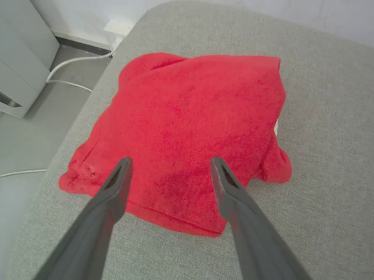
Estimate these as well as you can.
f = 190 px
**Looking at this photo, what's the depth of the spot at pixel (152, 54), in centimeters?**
The depth is 21.4 cm.

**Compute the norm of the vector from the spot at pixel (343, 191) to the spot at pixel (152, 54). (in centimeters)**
Around 24.2 cm.

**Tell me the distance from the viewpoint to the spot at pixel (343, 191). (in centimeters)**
Around 18.9 cm.

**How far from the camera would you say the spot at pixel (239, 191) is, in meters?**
Depth: 0.080 m.

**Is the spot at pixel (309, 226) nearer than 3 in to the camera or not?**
no

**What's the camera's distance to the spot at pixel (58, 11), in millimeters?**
Around 670 mm.

